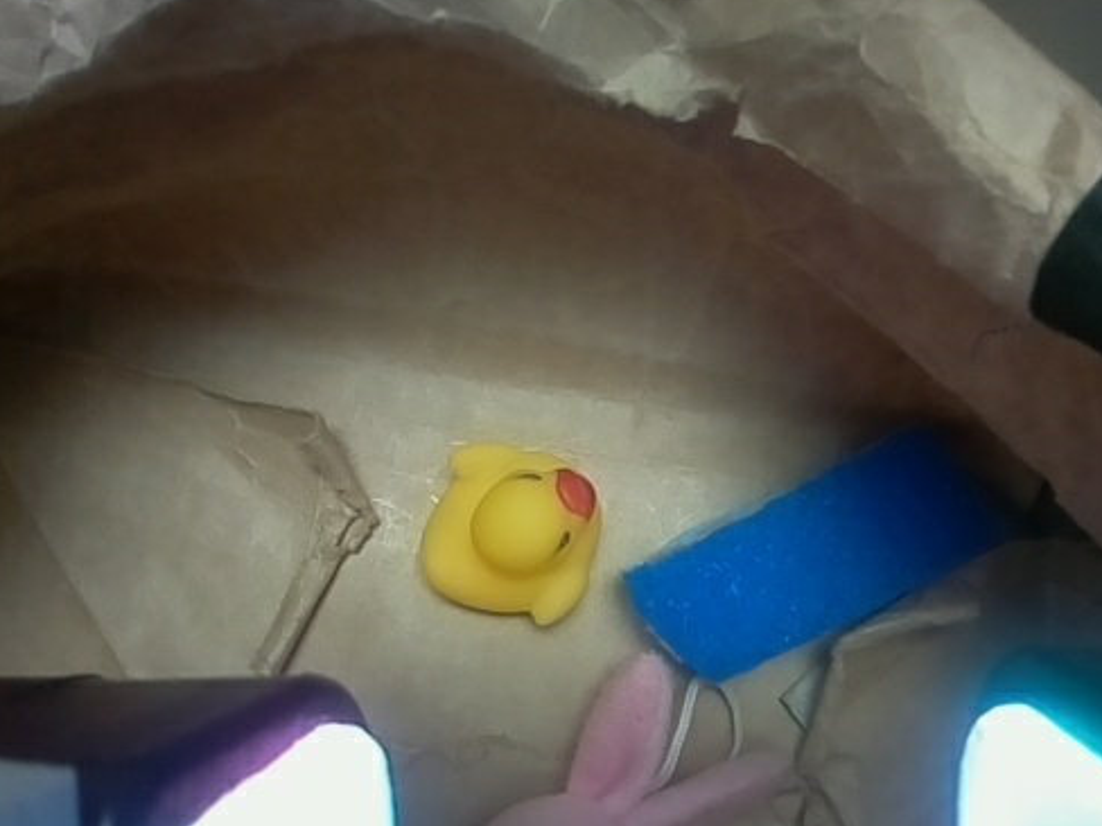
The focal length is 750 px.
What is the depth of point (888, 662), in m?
0.153
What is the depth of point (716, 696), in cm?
14.6
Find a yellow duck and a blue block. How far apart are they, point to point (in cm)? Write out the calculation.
Yellow duck: pixel (511, 533), depth ≈ 12.8 cm
Blue block: pixel (868, 533), depth ≈ 14.1 cm
Offset in the image plane ≈ 6.5 cm
Depth offset = 14.1 − 12.8 = 1.3 cm
Total distance = √(offset in the image plane² + depth offset²) = √(6.5² + 1.3²) = 6.6 cm
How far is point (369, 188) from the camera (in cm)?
12.8
